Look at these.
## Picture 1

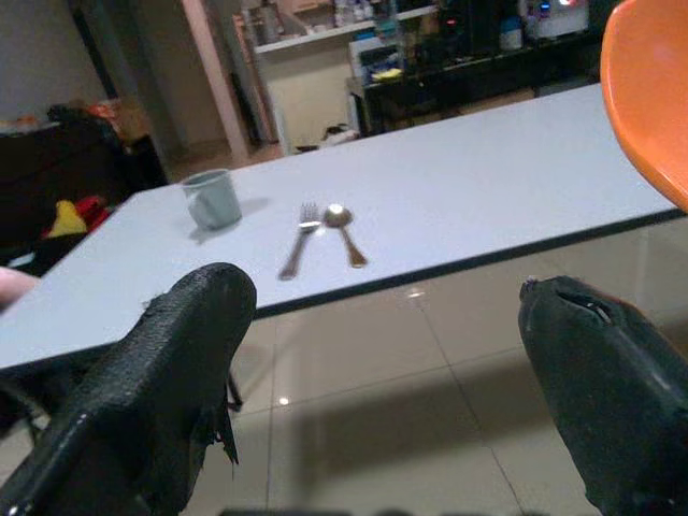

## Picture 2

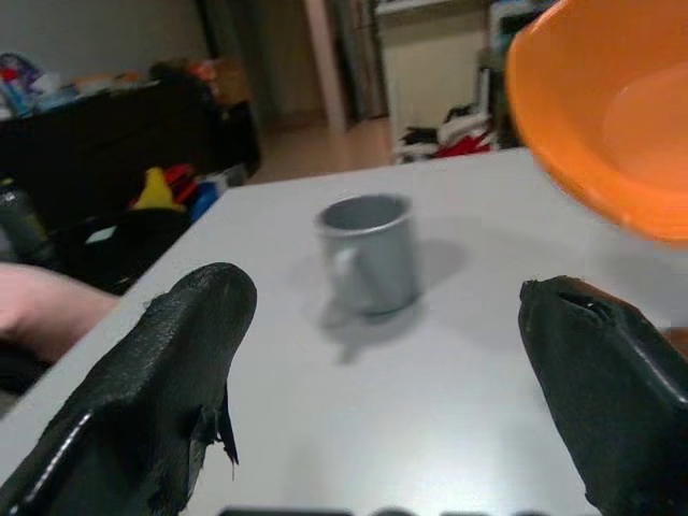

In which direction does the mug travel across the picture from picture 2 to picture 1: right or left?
Left
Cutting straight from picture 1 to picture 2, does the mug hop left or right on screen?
Right
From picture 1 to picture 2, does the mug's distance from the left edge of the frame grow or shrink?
Grow
